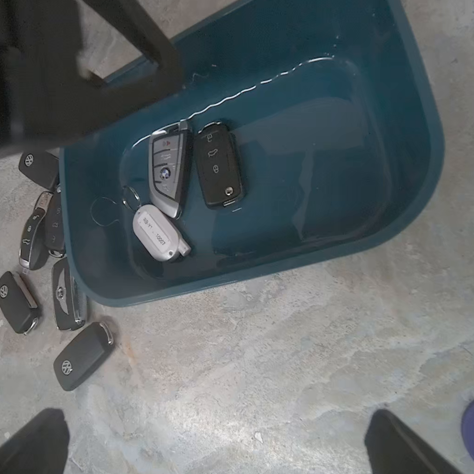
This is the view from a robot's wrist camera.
> Gripper's leading side when heading for the silver-faced fob, camera view: right or left?
A: left B: right
A
> If only the left half of the picture were blacked out, would the white tag seen at (158, 232) be mostly blacked out too?
A: yes B: no
A
> From the camera's view, if the gripper moved a little leftward, would the space between it and the white tag seen at (158, 232) get smaller or larger?
A: larger B: smaller
B
